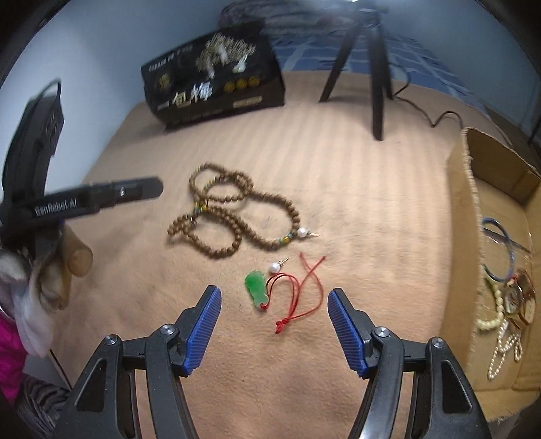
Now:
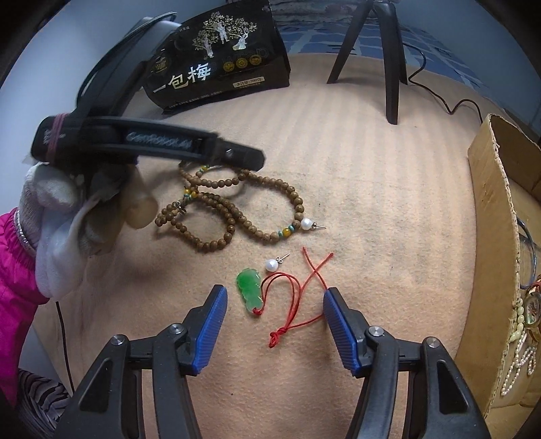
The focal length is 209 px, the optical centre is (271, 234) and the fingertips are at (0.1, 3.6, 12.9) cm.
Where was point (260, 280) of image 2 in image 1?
[266, 280]
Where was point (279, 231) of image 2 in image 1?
[280, 239]
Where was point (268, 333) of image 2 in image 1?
[273, 324]
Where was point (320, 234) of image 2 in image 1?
[314, 241]
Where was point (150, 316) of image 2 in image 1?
[165, 316]
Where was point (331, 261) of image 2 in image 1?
[324, 262]
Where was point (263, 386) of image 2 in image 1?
[270, 371]
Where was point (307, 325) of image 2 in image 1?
[306, 316]
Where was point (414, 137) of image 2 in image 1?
[397, 152]
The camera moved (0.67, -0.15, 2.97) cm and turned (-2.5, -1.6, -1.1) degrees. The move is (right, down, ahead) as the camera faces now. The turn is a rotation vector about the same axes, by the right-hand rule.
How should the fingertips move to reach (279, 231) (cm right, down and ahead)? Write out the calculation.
Same point in image 1: (280, 239)
Lens distortion: small
Corrected for the turn = (280, 239) rotated by (2.5, 1.6, 1.1) degrees = (286, 230)
Parallax in x = 286 − 279 = 7 px, too small to triangulate
Estimated depth ≈ 15.4 cm
Right of the camera = (x − centre x) × depth / focal length = (279 − 271) × 15.4 / 209 = 0.6 cm
Down from the camera = (y − centre y) × depth / focal length = (231 − 234) × 15.4 / 209 = -0.2 cm
Offset = (right, down, depth) − fingertips = (0.6, -0.2, 15.4) − (0.1, 3.6, 12.9) = (0.5, -3.8, 2.5) cm
Would the fingertips close on that exact spot? no
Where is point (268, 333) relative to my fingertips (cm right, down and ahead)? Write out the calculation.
Same point in image 1: (273, 324)
Lens distortion: too large to triangulate
Estimated depth ≈ 12.8 cm
Right of the camera ≈ -0.2 cm
Down from the camera ≈ 6.6 cm
Offset = (right, down, depth) − fingertips = (-0.2, 6.6, 12.8) − (0.1, 3.6, 12.9) = (-0.3, 3.0, -0.1) cm
Would the fingertips close on that exact spot? no
